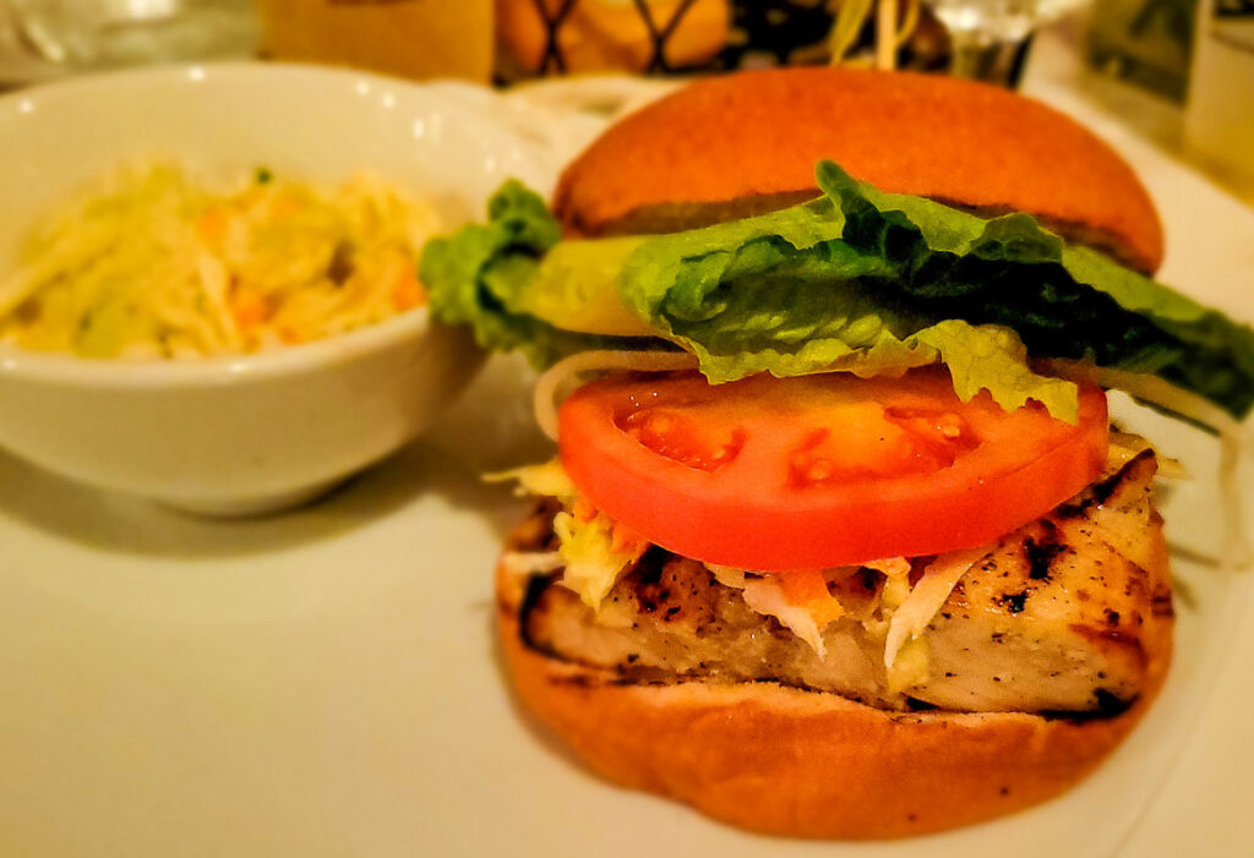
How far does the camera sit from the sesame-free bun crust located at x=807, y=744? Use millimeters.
252 mm from the camera.
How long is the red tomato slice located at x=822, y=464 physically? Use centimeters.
That's around 8.3 cm.
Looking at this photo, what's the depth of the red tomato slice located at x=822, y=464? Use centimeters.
23.6 cm.
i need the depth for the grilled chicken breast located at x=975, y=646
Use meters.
It's 0.241 m away.
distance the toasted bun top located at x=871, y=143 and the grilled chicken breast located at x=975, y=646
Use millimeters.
Roughly 87 mm in a straight line.
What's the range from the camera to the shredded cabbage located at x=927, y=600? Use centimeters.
23.7 cm, roughly.
